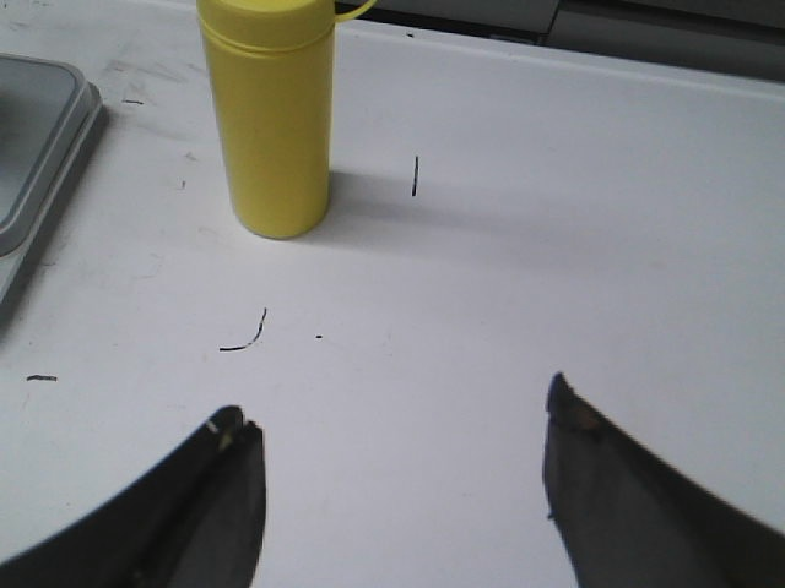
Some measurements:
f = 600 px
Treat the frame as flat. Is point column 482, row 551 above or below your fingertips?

below

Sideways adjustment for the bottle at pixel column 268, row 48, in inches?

left by 2.3in

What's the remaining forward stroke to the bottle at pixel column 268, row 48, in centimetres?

around 18.6cm

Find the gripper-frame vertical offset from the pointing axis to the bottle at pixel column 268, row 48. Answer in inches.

up by 2.9in

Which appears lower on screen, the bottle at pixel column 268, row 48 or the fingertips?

the fingertips

